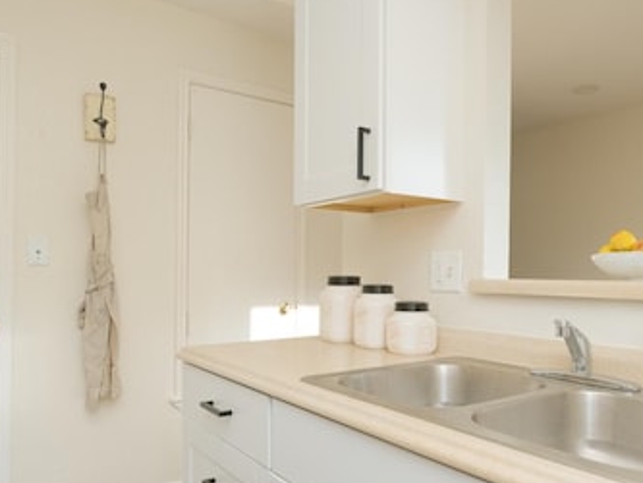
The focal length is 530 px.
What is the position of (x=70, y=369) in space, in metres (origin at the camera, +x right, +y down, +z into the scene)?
(-1.07, 0.55, 2.27)

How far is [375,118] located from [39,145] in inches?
61.1

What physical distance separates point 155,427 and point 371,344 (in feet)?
4.48

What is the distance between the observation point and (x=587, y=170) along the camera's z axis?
4330mm

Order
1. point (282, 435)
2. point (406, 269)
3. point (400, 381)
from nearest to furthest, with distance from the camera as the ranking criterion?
point (282, 435), point (400, 381), point (406, 269)

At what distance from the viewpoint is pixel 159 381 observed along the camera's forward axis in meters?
2.46

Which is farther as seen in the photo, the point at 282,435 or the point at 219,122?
the point at 219,122

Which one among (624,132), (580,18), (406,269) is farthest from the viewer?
(624,132)

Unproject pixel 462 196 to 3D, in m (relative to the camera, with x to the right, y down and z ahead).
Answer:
(0.42, -0.13, 1.53)

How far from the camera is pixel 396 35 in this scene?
144 centimetres

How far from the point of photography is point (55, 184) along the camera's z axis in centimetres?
229

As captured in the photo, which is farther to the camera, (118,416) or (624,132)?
(624,132)

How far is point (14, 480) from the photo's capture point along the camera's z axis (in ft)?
7.00

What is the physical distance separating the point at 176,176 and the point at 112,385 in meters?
0.99

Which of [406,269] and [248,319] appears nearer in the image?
[406,269]

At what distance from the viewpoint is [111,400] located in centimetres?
234

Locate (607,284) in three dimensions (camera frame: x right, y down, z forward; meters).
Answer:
(0.64, 0.10, 1.14)

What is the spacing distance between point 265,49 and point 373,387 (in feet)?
7.15

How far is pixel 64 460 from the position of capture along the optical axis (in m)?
2.24

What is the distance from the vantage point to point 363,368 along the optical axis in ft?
4.12

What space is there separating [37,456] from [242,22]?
7.27ft

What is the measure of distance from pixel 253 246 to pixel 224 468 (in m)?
1.54

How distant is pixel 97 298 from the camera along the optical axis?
2264 mm
